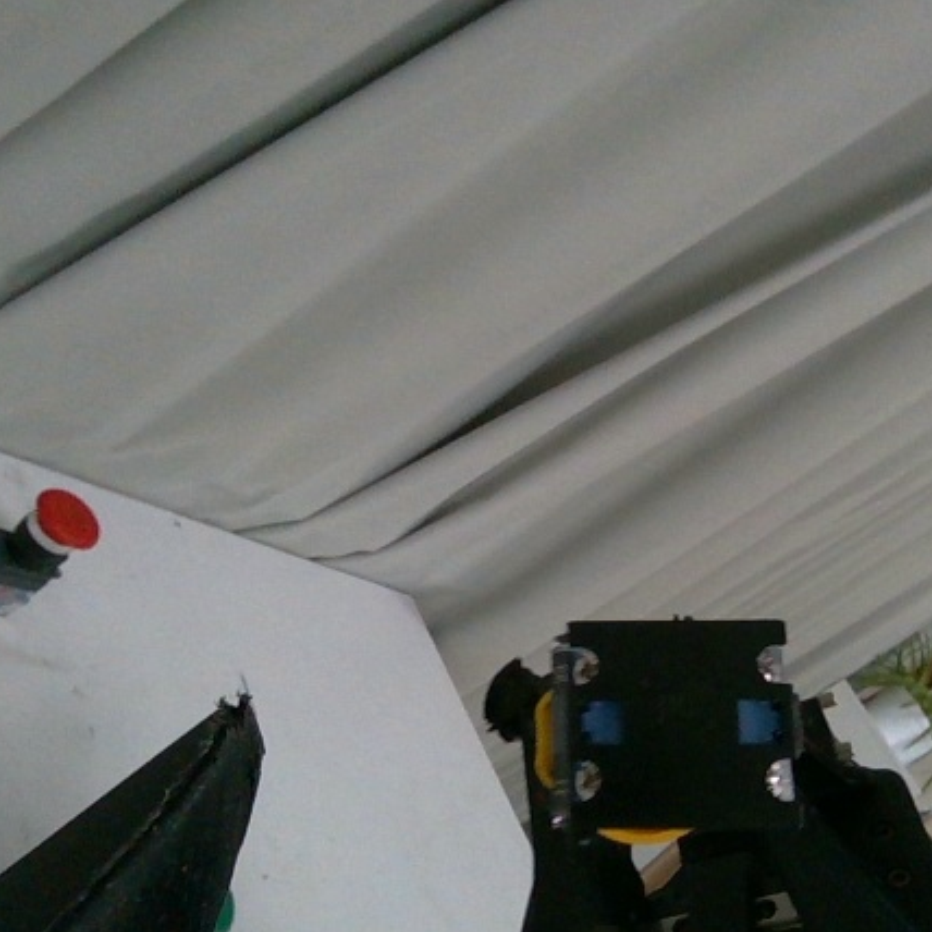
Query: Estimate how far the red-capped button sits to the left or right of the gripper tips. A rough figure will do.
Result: 10 inches left
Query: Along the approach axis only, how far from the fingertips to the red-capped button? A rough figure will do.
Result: 13 inches
